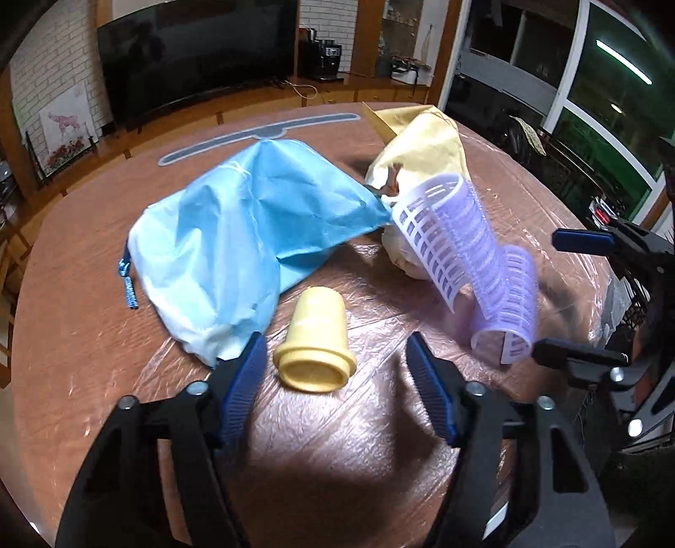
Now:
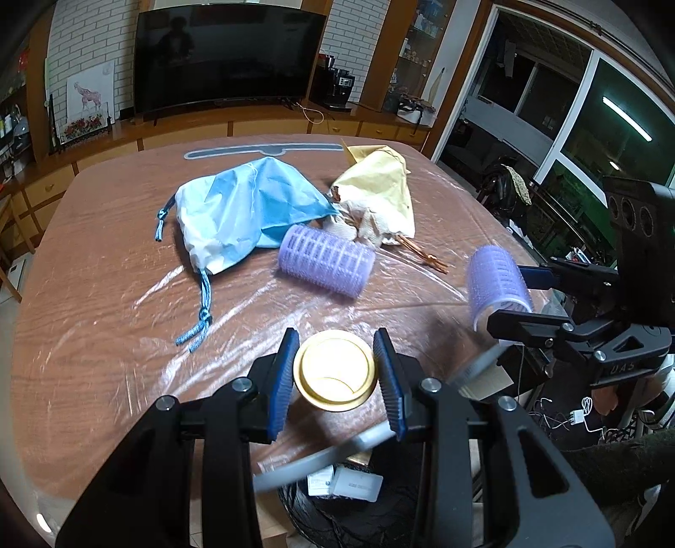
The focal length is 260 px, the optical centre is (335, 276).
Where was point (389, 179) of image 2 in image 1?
[445, 153]
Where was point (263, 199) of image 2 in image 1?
[269, 213]
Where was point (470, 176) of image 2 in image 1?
[477, 132]
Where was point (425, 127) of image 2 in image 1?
[423, 87]
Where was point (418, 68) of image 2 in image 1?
[404, 28]
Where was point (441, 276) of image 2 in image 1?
hidden
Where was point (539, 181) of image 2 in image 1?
[549, 131]
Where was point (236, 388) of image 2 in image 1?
on the gripper
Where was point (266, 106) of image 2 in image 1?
[254, 90]
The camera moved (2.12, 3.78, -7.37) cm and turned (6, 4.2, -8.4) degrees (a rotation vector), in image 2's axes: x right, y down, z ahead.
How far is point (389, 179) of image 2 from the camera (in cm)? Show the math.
Same point in image 1: (445, 153)
Lens distortion: too large to triangulate
Depth by eye: about 24.0 cm
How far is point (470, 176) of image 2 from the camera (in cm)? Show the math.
Same point in image 1: (477, 132)
Lens distortion: too large to triangulate
Depth by eye: about 244.3 cm
